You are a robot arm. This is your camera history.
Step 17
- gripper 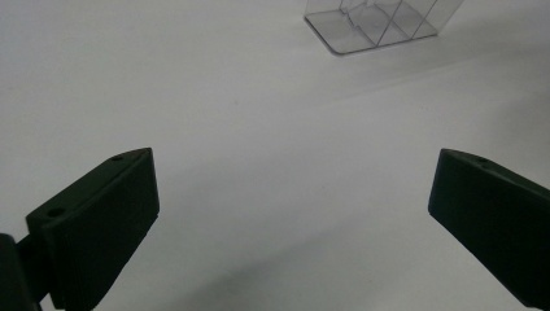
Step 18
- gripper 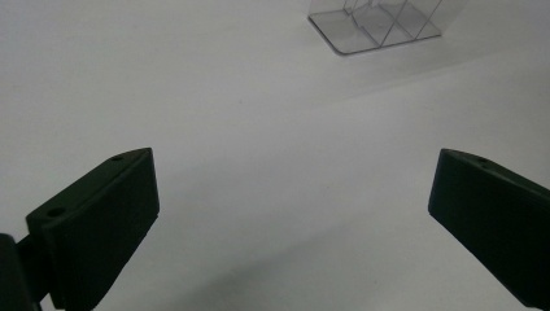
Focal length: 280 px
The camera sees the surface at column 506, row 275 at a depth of 7 centimetres.
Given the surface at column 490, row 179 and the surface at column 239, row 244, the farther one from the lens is the surface at column 239, row 244.
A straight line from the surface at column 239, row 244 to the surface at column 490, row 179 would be 11 centimetres long.
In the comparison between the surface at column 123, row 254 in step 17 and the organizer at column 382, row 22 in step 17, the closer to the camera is the surface at column 123, row 254 in step 17.
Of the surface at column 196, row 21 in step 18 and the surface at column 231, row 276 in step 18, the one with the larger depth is the surface at column 196, row 21 in step 18.
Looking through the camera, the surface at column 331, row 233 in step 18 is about 15 centimetres away.
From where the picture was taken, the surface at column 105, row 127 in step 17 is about 16 centimetres away.
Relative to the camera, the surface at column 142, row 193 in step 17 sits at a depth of 8 centimetres.
